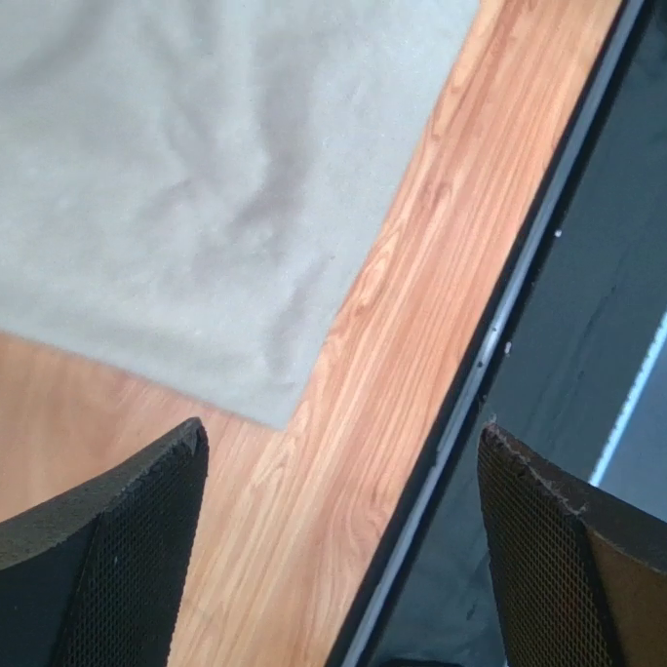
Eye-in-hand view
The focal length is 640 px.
How far apart sideways are the gripper tips and the cloth at (98, 172), and in what direction, in inches? Just the number. Use signs: + is left.
Answer: +4
Along the gripper's pointing direction, how far is the fingertip plane from the cloth at (98, 172), in inches? Just the number.
Answer: 5
